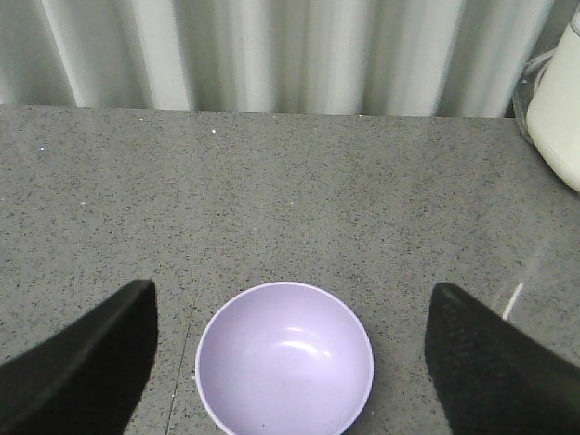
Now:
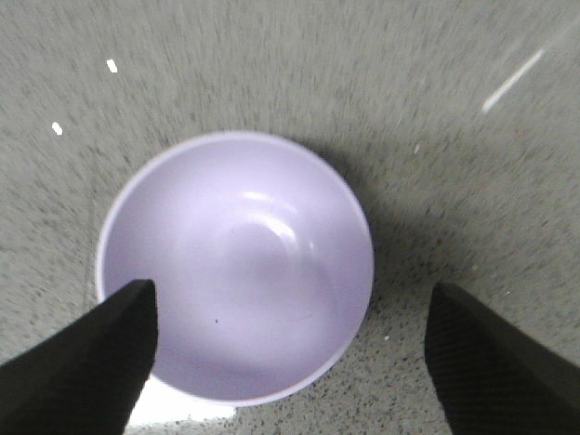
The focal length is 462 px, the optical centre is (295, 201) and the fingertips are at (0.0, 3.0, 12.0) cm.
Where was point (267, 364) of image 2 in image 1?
out of view
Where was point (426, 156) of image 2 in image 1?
[415, 320]
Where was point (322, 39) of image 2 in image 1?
[341, 246]
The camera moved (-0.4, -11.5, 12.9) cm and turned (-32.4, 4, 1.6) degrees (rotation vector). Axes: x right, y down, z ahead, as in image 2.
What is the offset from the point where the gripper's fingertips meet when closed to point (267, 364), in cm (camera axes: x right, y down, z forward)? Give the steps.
In image 1: out of view, so can't triangulate
Estimated depth ≈ 23.6 cm
Right of the camera = (x - centre x) · depth / focal length = (267 - 295) · 23.6 / 462 = -1.4 cm
Down from the camera = (y - centre y) · depth / focal length = (364 - 201) · 23.6 / 462 = 8.3 cm
From the fingertips = (right, down, depth) - fingertips = (-1.4, 8.3, 23.6) - (0.0, 3.0, 12.0) = (-1.4, 5.3, 11.6) cm
Is that point where the fingertips would close? no
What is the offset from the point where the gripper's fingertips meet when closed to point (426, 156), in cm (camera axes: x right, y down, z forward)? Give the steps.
In image 1: (415, 320)
Lens distortion: small
Corrected for the turn = (415, 320) rotated by (32.4, -4, -1.6) degrees = (382, 48)
Shift in y = 48 - 156 = -108 px
Pixels from centre = 48 - 201 = -153 px
Depth = (focal length · move down - pixels from centre · move ahead) / shift = (462 · (-11.5) - (-153) · 12.9) / (-108) = (-5313 - (-1973.7)) / (-108) = -3339.3 / (-108) = 30.9 cm
Right of the camera = (x - centre x) · depth / focal length = (426 - 295) · 30.9 / 462 = 8.8 cm
Down from the camera = (y - centre y) · depth / focal length = (156 - 201) · 30.9 / 462 = -3.0 cm
From the fingertips = (right, down, depth) - fingertips = (8.8, -3.0, 30.9) - (0.0, 3.0, 12.0) = (8.8, -6.0, 18.9) cm
Is that point where the fingertips would close? no
